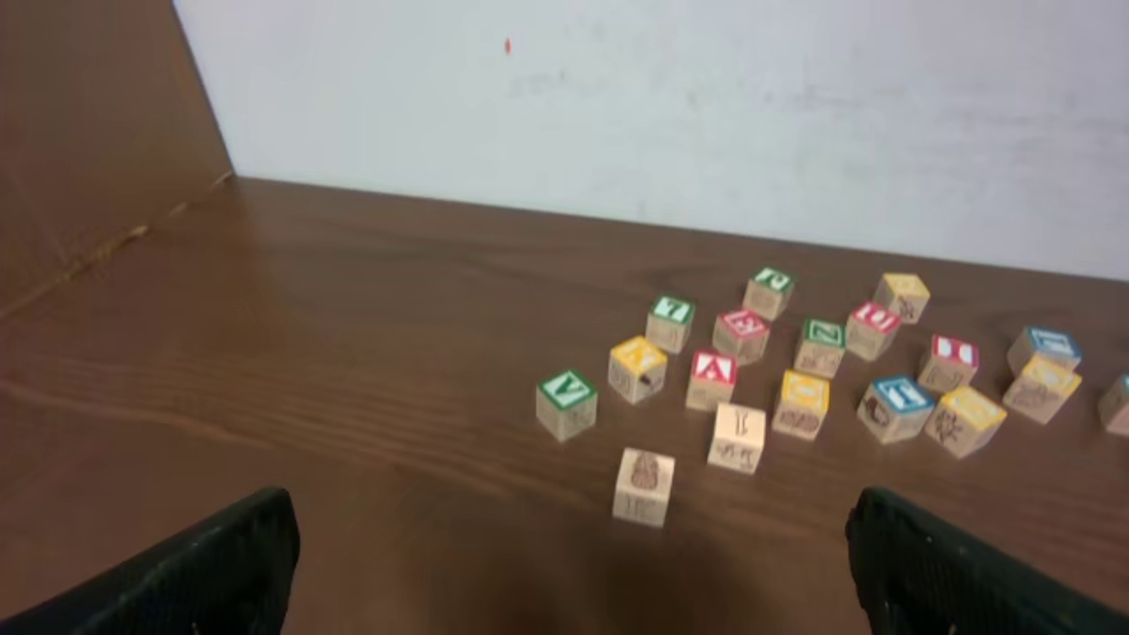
Would the right arm have the shorter reach to the wooden block located at 965,420, if arms stood at the photo's left and right edges?
1. yes
2. no
1
Someone facing the camera is told to glance toward the wooden block located at 965,420. With 12 o'clock straight ahead, should they glance nearer 9 o'clock or 3 o'clock?
1. 9 o'clock
2. 3 o'clock
1
